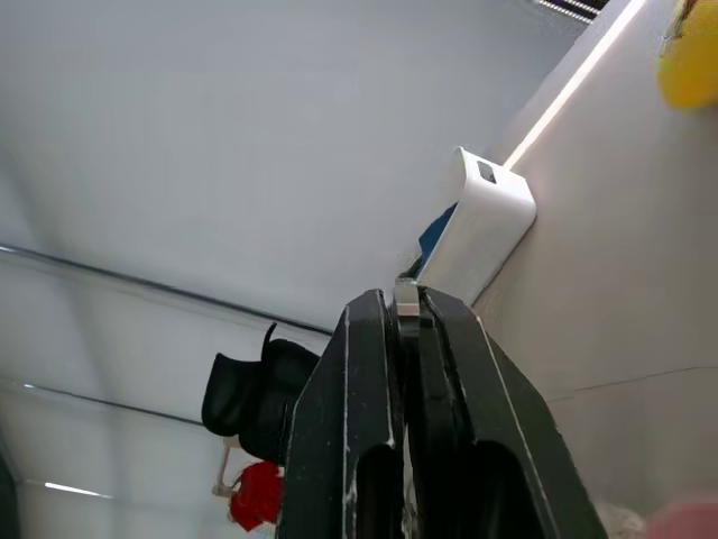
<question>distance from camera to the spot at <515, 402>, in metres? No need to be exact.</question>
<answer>0.06</answer>
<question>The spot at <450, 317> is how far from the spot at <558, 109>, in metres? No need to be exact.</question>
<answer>0.52</answer>
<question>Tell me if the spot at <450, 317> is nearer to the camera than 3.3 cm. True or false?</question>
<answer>false</answer>
